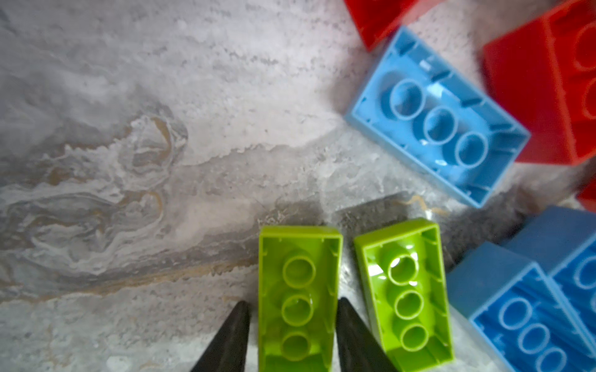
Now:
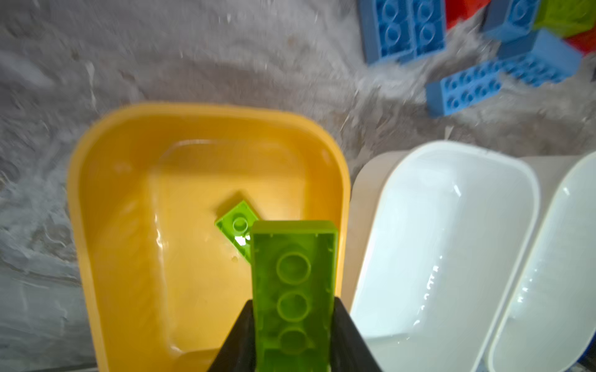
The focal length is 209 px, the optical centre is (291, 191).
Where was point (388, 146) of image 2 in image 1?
out of view
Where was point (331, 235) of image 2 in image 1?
moved
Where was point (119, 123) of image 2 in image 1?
out of view
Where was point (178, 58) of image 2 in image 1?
out of view
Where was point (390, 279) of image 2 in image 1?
out of view
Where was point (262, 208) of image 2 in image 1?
out of view
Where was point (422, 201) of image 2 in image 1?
out of view
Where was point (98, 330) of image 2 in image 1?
out of view
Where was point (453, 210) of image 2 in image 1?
out of view
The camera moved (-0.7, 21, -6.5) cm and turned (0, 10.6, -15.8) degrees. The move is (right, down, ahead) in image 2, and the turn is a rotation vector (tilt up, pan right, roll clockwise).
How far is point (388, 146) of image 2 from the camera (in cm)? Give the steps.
Same point in image 1: out of view, so can't triangulate
Depth ≈ 21.4 cm
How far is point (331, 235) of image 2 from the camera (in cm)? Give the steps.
Same point in image 1: it moved, so can't triangulate
Depth ≈ 7.5 cm
